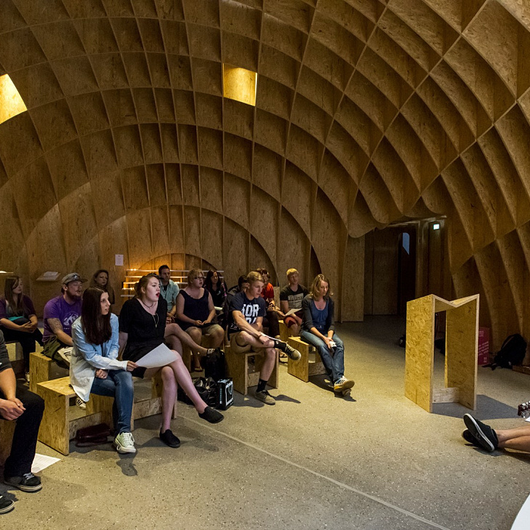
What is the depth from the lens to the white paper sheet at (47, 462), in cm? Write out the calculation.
Opposite edges: (33, 460), (60, 460)
Real size across the view ≈ 26.6 cm
Size in pixels = 60 - 33 = 27 px
Focal length ≈ 450 px
Distance from the camera = focal length × real size / size in pixels = 450 × 26.6 / 27 = 443.3 cm
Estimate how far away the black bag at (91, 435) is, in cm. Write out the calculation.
Opposite edges: (75, 439), (111, 431)
Real size across the view ≈ 39.6 cm
Size in pixels = √((111 - 75)² + (439 - 431)²) = 37 px
Distance from the camera = focal length × real size / size in pixels = 450 × 39.6 / 37 = 481.6 cm
